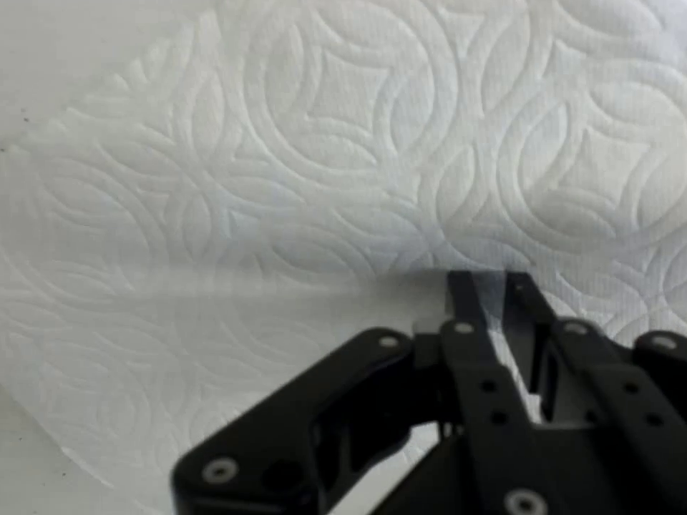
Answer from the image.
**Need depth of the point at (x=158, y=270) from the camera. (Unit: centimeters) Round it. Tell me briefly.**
About 19 centimeters.

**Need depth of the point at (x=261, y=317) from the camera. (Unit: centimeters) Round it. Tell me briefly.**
About 20 centimeters.

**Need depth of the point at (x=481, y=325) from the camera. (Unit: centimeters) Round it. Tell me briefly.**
About 13 centimeters.

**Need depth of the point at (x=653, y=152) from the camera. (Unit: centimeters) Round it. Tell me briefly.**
About 14 centimeters.

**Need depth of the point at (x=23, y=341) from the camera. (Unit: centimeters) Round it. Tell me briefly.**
About 23 centimeters.

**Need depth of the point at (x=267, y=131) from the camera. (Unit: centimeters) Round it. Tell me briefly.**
About 16 centimeters.

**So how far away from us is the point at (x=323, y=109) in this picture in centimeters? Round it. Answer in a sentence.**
The camera is 15 centimeters from the point at (x=323, y=109).

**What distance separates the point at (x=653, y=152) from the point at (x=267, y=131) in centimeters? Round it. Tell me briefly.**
Looks like 11 centimeters.

